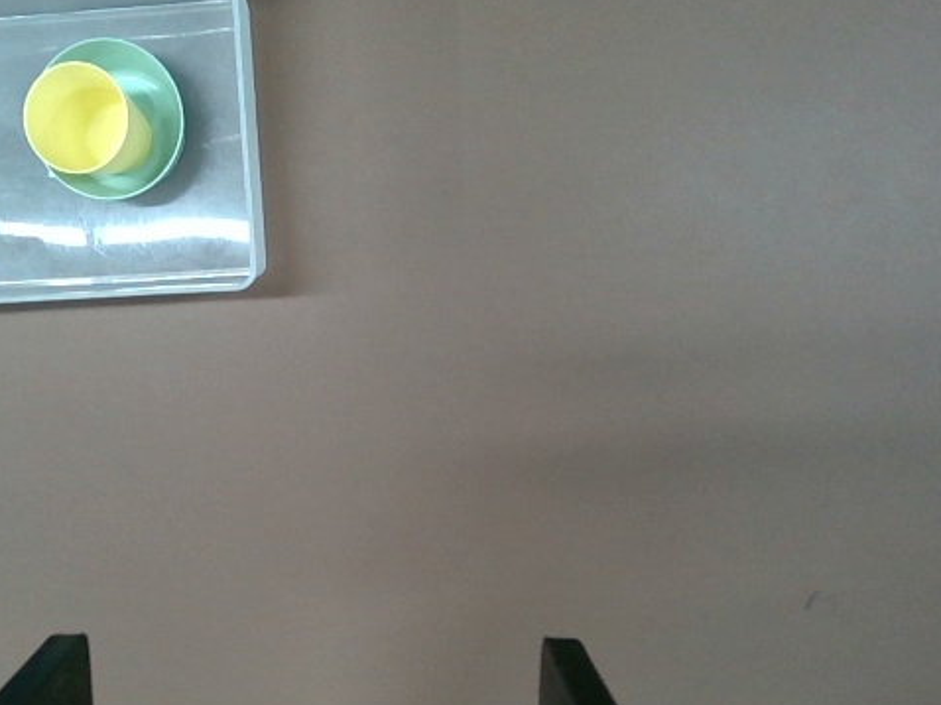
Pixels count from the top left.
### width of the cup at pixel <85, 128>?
8.4 centimetres

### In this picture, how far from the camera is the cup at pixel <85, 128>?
56.1 centimetres

